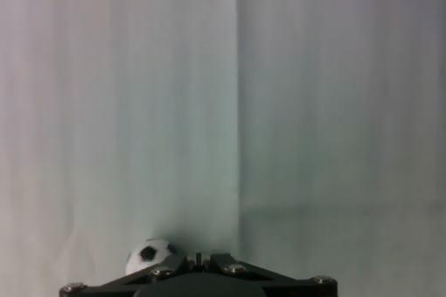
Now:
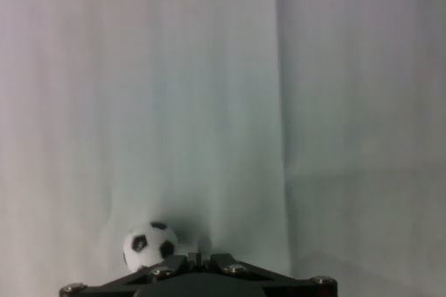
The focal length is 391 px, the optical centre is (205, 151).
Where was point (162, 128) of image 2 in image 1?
[123, 155]
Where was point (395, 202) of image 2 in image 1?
[344, 239]
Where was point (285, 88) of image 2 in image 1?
[243, 123]
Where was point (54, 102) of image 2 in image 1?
[19, 123]
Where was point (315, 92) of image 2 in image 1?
[271, 129]
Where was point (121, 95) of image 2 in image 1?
[85, 120]
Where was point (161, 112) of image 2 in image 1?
[123, 139]
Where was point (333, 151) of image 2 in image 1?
[287, 186]
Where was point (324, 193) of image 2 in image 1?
[277, 226]
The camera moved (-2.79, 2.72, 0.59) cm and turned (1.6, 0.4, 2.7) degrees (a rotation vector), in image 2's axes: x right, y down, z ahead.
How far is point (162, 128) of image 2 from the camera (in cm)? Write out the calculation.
In image 1: (123, 155)
Lens distortion: small
Corrected for the turn = (123, 155) rotated by (-1.6, -0.4, -2.7) degrees = (121, 170)
Shift in y = 170 - 128 = 42 px
Pixels from centre = 170 - 151 = 19 px
Depth = (focal length × move down - pixels from centre × move ahead) / shift = (391 × 2.72 - 19 × 0.59) / 42 = (1063.52 - 11.21) / 42 = 1052.31 / 42 = 25.1 cm
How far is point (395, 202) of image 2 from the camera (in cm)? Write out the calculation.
In image 1: (344, 239)
Lens distortion: small
Corrected for the turn = (344, 239) rotated by (-1.6, -0.4, -2.7) degrees = (346, 244)
Shift in x = 346 - 395 = -49 px
Pixels from centre = 346 - 205 = 141 px
Depth = (focal length × move right - pixels from centre × move ahead) / shift = (391 × (-2.79) - 141 × 0.59) / (-49) = (-1090.89 - 83.19) / (-49) = -1174.08 / (-49) = 24.0 cm
